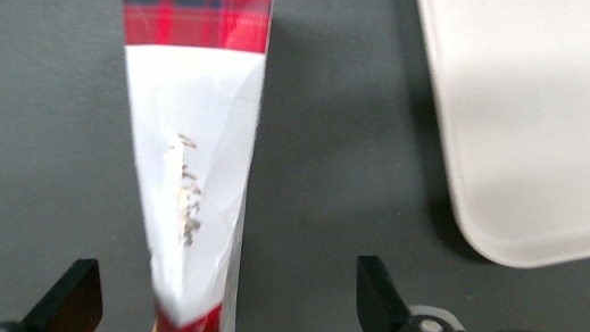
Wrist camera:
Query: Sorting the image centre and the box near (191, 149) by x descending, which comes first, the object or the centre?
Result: the centre
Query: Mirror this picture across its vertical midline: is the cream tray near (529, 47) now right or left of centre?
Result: left
